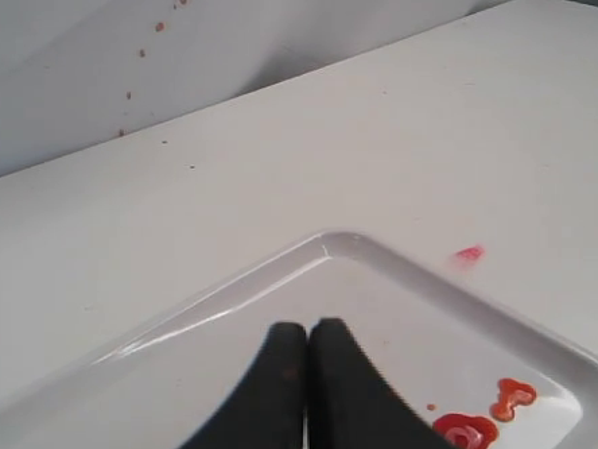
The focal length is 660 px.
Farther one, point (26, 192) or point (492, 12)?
point (492, 12)
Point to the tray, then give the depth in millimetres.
(344, 250), 397 mm
